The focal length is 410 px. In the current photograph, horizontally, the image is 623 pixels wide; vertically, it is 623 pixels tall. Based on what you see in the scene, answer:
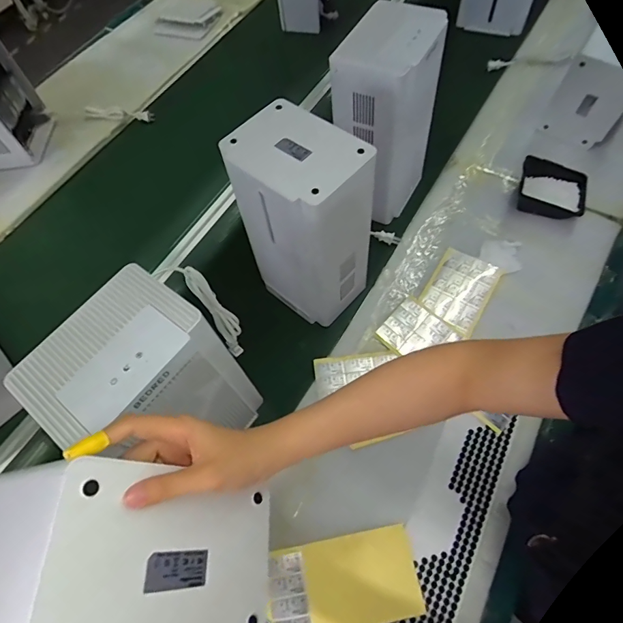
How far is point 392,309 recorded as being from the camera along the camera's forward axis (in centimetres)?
82.0

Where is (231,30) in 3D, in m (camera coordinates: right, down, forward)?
(-0.265, -0.931, 1.366)

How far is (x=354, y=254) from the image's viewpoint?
692 mm

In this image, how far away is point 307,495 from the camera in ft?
2.315

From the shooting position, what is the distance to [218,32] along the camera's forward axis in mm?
1324

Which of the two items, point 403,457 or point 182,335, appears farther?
point 403,457

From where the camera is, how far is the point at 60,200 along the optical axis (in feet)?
4.555

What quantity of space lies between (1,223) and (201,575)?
3.486ft

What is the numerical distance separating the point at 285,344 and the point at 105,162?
107.1 centimetres

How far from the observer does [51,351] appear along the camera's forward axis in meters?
0.454

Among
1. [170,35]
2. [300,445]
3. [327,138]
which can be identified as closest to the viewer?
[300,445]

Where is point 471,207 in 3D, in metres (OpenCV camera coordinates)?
(0.350, -0.227, 0.902)

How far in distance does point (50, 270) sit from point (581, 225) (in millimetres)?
1609

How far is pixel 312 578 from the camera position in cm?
60.1

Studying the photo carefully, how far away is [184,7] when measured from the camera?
4.412 feet

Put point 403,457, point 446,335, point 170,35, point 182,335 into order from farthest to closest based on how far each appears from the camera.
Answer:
point 170,35 → point 446,335 → point 403,457 → point 182,335

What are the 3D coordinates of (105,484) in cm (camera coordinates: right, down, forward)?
(-14.2, 11.9, 28.4)

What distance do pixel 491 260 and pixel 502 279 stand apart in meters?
0.049

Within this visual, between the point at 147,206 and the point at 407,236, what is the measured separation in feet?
3.277

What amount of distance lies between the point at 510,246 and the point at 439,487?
508 mm

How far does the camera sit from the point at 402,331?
0.797m

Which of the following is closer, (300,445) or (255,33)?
(300,445)

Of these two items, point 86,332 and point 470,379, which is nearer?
point 470,379
